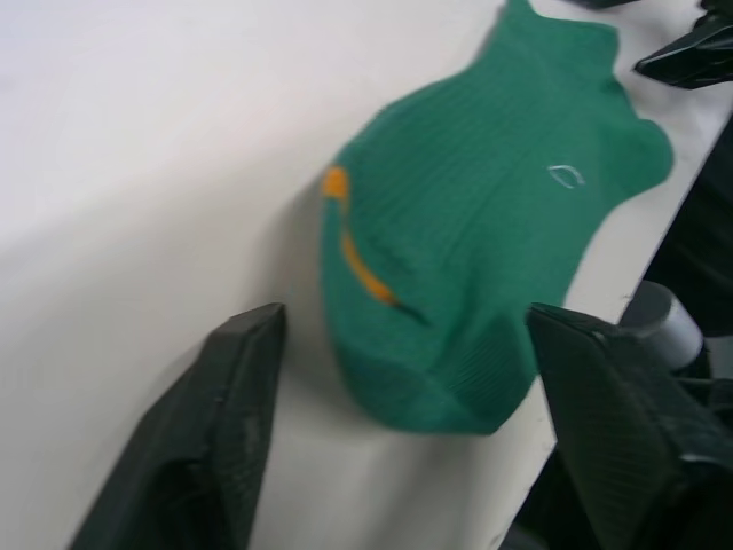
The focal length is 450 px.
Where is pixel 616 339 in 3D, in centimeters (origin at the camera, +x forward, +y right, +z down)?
(7.1, 3.9, 1.1)

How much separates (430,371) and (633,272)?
10.2 cm

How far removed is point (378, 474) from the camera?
9.4cm

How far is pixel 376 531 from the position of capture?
91 millimetres

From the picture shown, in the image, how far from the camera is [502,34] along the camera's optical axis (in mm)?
170

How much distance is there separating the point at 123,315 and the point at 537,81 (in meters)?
0.15

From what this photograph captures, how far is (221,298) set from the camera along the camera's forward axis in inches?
3.62

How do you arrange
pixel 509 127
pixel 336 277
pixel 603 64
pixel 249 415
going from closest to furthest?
pixel 249 415 → pixel 336 277 → pixel 509 127 → pixel 603 64

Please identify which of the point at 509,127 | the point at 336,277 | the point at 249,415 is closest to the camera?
the point at 249,415

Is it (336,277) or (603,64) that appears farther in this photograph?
(603,64)

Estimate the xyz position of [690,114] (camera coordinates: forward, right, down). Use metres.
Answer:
(0.212, 0.154, -0.075)

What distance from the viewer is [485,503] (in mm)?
102

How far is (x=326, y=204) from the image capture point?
0.10 meters

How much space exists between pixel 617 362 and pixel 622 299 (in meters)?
0.09

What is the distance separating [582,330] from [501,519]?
0.05 meters

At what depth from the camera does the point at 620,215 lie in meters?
0.16

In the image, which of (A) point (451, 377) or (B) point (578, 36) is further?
(B) point (578, 36)

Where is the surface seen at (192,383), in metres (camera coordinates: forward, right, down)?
(0.065, -0.025, 0.016)

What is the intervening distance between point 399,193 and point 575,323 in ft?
0.16

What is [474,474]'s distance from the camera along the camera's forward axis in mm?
104

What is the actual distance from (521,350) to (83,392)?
87 millimetres

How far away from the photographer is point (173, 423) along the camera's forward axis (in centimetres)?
6.0

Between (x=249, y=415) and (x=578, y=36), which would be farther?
(x=578, y=36)
